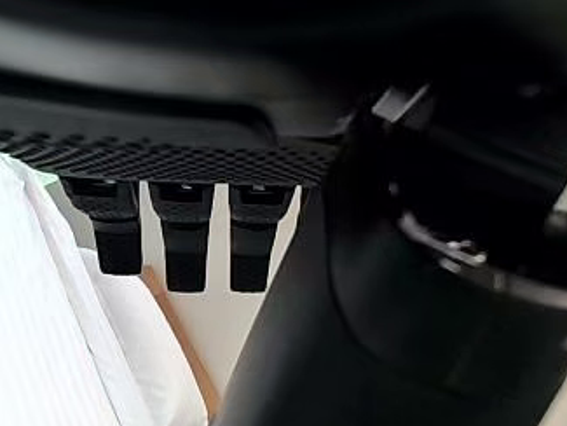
[request] Of the spot at column 13, row 294 and the spot at column 257, row 61, is the latter farther from the camera? Answer yes or no.
[reply] No
[request] Of the spot at column 295, row 280 and the spot at column 58, row 332, is the latter farther from the camera? Answer yes or no.
[reply] Yes
[request] Let me know the depth of the spot at column 307, row 367. Measure in centimeters. No need to be exact.
[reply] 6
[request] Say the depth of the spot at column 334, row 355. Measure in centimeters. No need to be exact.
[reply] 6
